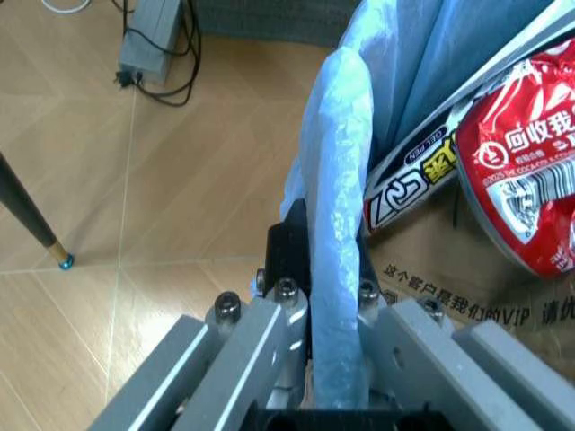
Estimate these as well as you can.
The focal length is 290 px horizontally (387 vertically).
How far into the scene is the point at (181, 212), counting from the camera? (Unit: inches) 31.5 inches.
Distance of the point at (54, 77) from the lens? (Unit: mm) 856 millimeters.
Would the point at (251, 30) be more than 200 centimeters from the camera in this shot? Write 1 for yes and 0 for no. 0
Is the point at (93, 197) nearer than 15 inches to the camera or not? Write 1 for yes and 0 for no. 0
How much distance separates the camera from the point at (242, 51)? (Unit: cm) 98.3 centimeters.
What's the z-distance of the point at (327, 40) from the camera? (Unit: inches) 40.3 inches.
